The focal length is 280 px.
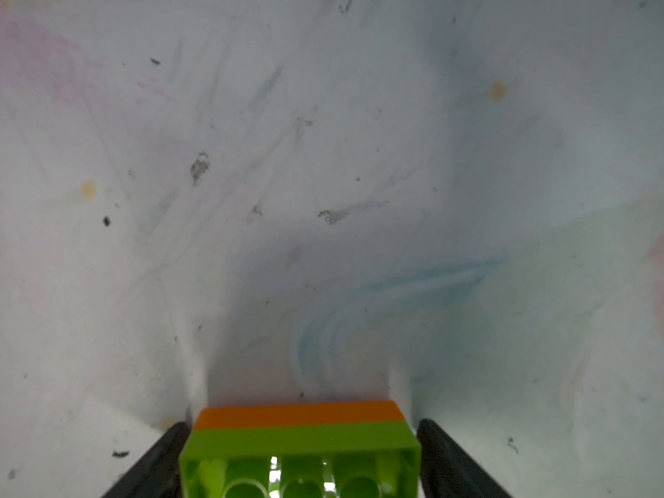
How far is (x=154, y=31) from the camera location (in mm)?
79

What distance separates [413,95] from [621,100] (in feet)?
0.21

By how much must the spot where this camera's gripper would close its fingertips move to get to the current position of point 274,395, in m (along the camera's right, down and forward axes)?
(-0.009, -0.010, 0.004)

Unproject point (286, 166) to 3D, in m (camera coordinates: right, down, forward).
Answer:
(-0.015, -0.024, 0.088)

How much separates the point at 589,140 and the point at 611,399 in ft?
0.28

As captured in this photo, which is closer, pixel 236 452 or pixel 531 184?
pixel 236 452

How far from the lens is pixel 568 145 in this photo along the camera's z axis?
100mm

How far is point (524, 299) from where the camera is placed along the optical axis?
103 millimetres

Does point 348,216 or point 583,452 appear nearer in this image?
point 348,216

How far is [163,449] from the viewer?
0.07m

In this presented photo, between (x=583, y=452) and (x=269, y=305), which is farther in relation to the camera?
(x=583, y=452)

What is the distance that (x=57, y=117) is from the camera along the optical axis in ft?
0.25

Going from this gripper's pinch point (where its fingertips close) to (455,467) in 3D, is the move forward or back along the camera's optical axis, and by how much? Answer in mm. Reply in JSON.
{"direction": "back", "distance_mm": 18}

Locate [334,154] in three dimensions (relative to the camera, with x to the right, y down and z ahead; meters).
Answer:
(0.000, -0.027, 0.090)

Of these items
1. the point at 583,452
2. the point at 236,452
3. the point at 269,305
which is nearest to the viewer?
the point at 236,452

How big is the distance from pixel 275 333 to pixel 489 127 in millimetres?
91

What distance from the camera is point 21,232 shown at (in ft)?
0.25

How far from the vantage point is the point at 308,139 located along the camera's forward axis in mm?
88

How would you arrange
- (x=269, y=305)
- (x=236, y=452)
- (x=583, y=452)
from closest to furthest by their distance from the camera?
(x=236, y=452)
(x=269, y=305)
(x=583, y=452)

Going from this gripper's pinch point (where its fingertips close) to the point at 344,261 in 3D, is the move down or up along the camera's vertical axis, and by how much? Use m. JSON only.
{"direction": "up", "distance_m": 0.054}

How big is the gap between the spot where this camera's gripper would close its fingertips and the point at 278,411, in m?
0.01

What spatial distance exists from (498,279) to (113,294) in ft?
0.42

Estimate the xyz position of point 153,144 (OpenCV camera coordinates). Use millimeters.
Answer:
(-54, -29, 81)

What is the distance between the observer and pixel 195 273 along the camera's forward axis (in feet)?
0.28

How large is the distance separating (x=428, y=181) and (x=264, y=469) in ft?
0.30

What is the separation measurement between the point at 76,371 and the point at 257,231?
0.08m

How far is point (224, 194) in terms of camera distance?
0.09 m
